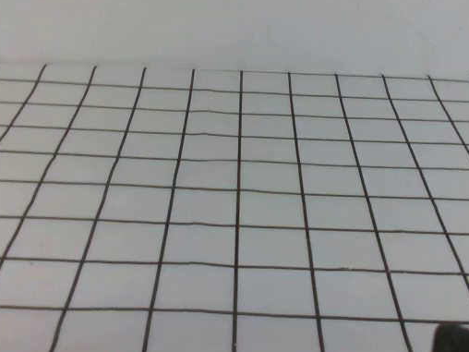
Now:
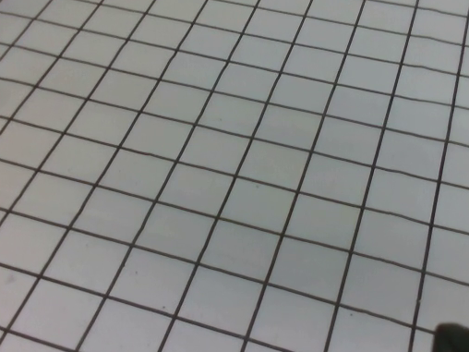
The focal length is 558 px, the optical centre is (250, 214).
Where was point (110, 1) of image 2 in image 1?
out of view
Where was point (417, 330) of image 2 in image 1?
out of view
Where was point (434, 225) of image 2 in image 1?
[239, 267]
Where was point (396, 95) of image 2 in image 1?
[182, 158]
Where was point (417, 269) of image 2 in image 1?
[229, 312]
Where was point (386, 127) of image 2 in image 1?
[176, 187]
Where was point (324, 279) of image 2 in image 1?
[122, 346]
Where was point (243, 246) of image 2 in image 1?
[15, 331]
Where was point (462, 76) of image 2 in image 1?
[243, 136]
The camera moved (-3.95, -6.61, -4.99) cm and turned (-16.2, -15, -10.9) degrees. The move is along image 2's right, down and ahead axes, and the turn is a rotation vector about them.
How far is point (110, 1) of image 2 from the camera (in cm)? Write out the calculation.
In image 1: out of view, so can't triangulate
Estimated depth: about 52.1 cm
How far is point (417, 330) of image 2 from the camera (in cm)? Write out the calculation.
In image 1: out of view, so can't triangulate
Estimated depth: about 34.8 cm
